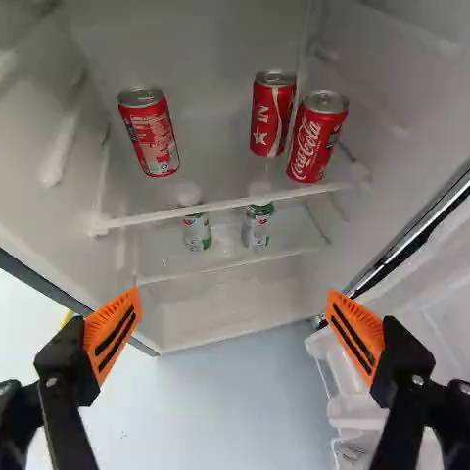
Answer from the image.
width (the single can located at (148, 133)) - 0.06 metres
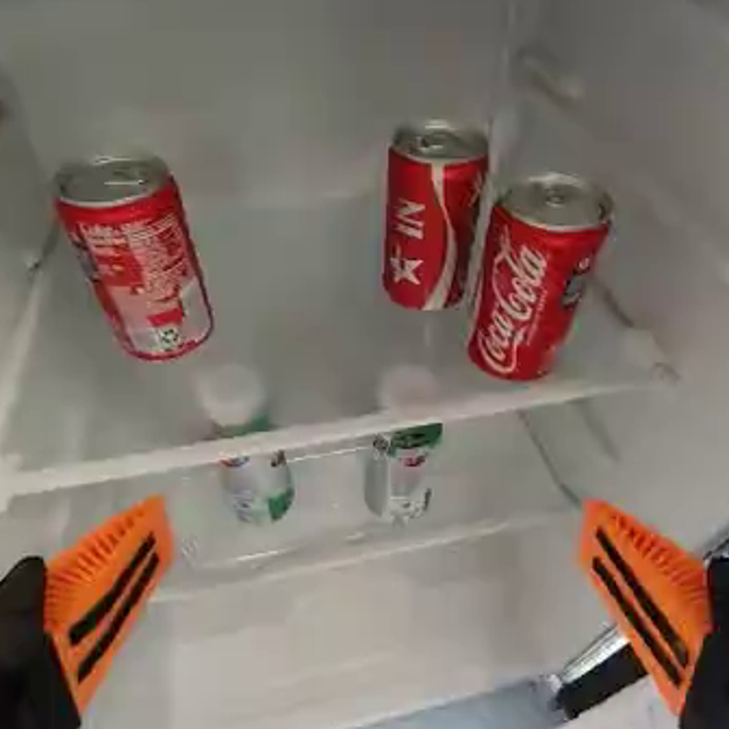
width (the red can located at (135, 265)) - 0.05 metres
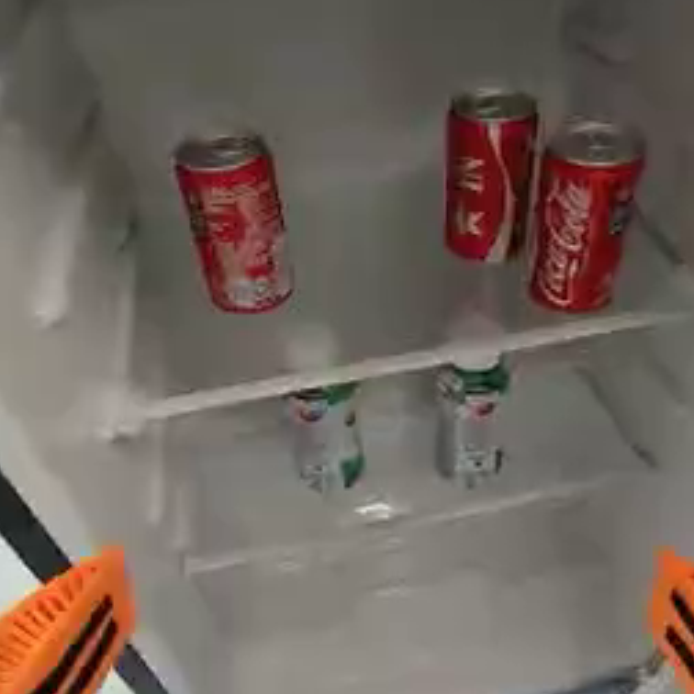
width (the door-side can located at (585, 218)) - 0.05 metres
